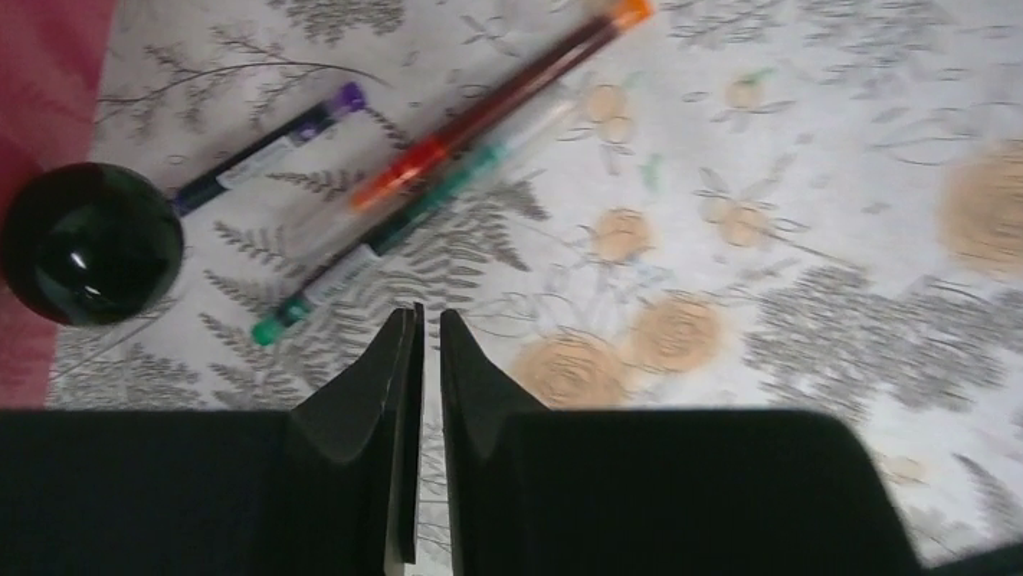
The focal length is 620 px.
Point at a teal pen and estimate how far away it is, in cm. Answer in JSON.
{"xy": [538, 121], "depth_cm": 19.7}
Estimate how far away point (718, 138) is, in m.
0.195
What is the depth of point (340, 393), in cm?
9.1
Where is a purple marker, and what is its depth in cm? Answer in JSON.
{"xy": [318, 118], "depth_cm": 20.7}
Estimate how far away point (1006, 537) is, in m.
0.209
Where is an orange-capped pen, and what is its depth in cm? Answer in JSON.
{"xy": [423, 157], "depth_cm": 20.3}
